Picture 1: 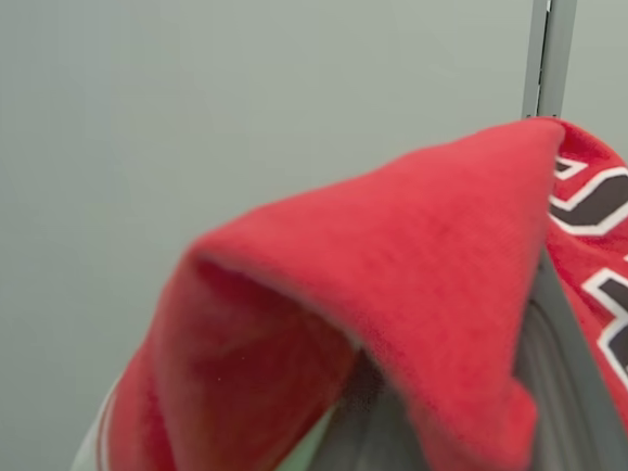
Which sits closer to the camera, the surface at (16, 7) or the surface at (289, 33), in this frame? surface at (16, 7)
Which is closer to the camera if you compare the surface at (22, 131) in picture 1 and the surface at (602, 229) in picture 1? surface at (602, 229) in picture 1
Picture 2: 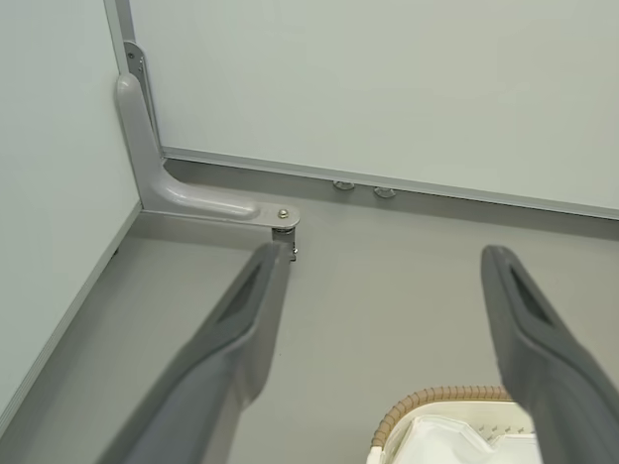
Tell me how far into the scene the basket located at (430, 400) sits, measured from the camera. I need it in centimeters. 39.8
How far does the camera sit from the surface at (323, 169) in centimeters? 74.6
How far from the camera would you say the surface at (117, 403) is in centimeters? 54.9
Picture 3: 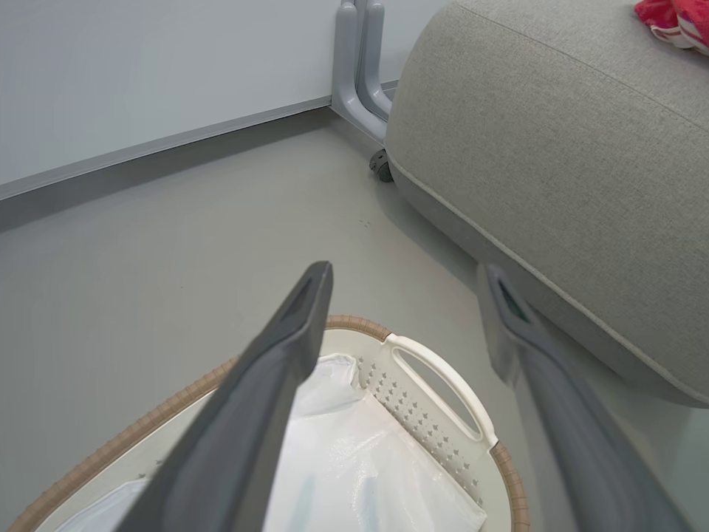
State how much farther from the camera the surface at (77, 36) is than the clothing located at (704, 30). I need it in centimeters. 12.9
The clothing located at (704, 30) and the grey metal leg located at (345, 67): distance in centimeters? 51.9
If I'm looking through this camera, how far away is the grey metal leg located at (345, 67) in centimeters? 64.4
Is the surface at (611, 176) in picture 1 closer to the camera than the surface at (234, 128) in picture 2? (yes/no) Yes
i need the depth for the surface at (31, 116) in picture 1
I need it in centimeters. 53.8
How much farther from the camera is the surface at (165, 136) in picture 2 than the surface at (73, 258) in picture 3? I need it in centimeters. 25.7
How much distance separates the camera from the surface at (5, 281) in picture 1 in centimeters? 59.4
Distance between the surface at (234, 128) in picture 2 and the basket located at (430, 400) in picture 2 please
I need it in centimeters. 48.3
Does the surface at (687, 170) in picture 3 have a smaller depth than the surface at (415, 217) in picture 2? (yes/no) Yes
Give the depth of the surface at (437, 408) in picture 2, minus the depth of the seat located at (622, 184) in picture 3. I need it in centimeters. 10.4
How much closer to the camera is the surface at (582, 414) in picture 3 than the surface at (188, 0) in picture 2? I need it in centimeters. 55.0
